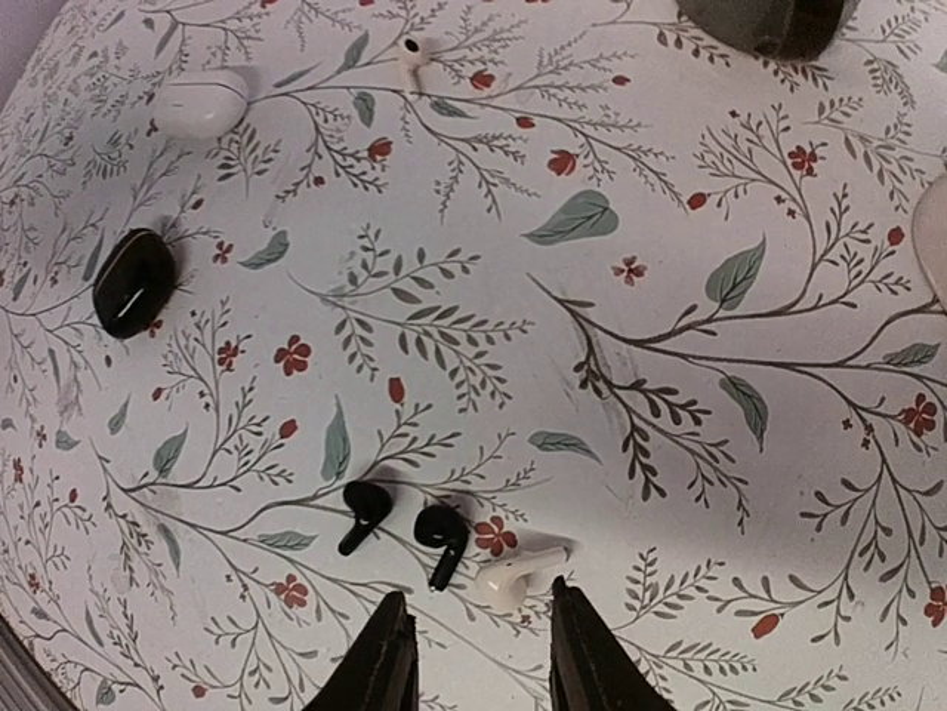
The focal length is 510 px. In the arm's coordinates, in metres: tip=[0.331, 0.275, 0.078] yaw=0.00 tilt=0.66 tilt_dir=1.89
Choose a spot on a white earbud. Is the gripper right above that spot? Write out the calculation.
White earbud: at (517, 572)
Going straight down, the gripper lands at: (527, 550)
Gap right in the image: about -0.003 m
Gap up in the image: about -0.007 m
Image right, in the arm's axes = (cos(yaw), sin(yaw)) = (cos(0.00), sin(0.00)) = (1.000, 0.000)
Image up, in the arm's axes = (-sin(yaw), cos(yaw)) = (0.000, 1.000)
Move = gap right * image right + gap up * image up = -0.003 * (1.000, 0.000) + (-0.007) * (0.000, 1.000) = (-0.003, -0.007) m
New position = tip + move = (0.331, 0.275) + (-0.003, -0.007) = (0.328, 0.268) m
Distance to move = sqrt((-0.003)^2 + (-0.007)^2) = 0.008 m
Lined up (within 0.02 m)? 0.008 < 0.02, so yes
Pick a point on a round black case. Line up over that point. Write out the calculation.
Round black case: at (133, 279)
Going straight down, the gripper lands at: (527, 550)
Gap right in the image: about -0.178 m
Gap up in the image: about 0.109 m
Image right, in the arm's axes = (cos(yaw), sin(yaw)) = (cos(0.00), sin(0.00)) = (1.000, 0.000)
Image up, in the arm's axes = (-sin(yaw), cos(yaw)) = (0.000, 1.000)
Move = gap right * image right + gap up * image up = -0.178 * (1.000, 0.000) + 0.109 * (0.000, 1.000) = (-0.178, 0.109) m
New position = tip + move = (0.331, 0.275) + (-0.178, 0.109) = (0.153, 0.384) m
Distance to move = sqrt((-0.178)^2 + 0.109^2) = 0.209 m
Lined up to begin with (within 0.02 m)? 0.209 >= 0.02, so no
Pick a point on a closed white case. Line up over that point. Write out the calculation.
Closed white case: at (200, 104)
Going straight down, the gripper lands at: (527, 550)
Gap right in the image: about -0.153 m
Gap up in the image: about 0.201 m
Image right, in the arm's axes = (cos(yaw), sin(yaw)) = (cos(0.00), sin(0.00)) = (1.000, 0.000)
Image up, in the arm's axes = (-sin(yaw), cos(yaw)) = (0.000, 1.000)
Move = gap right * image right + gap up * image up = -0.153 * (1.000, 0.000) + 0.201 * (0.000, 1.000) = (-0.153, 0.201) m
New position = tip + move = (0.331, 0.275) + (-0.153, 0.201) = (0.178, 0.476) m
Distance to move = sqrt((-0.153)^2 + 0.201^2) = 0.253 m
Lined up to begin with (within 0.02 m)? 0.253 >= 0.02, so no
